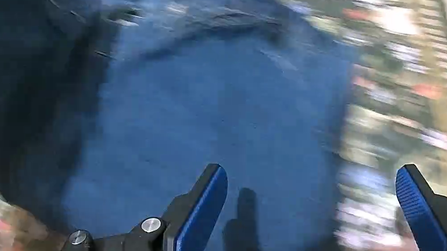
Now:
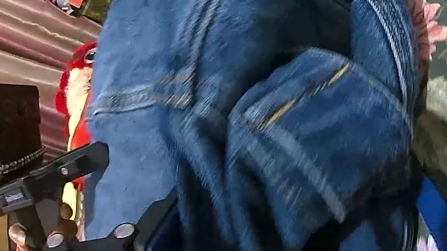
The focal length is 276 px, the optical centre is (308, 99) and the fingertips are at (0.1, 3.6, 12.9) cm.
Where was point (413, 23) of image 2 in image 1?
[347, 79]
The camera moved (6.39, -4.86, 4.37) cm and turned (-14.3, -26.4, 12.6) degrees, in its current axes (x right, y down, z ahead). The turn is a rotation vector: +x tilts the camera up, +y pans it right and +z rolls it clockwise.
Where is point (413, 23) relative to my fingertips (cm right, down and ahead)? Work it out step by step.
Same point in image 1: (347, 79)
Lens distortion: too large to triangulate
Estimated depth ≈ 13.1 cm
Right of the camera ≈ 5.4 cm
Down from the camera ≈ -3.9 cm
Offset = (right, down, depth) − fingertips = (5.4, -3.9, 13.1) − (0.1, 3.6, 12.9) = (5.3, -7.5, 0.2) cm
Between the fingers? no
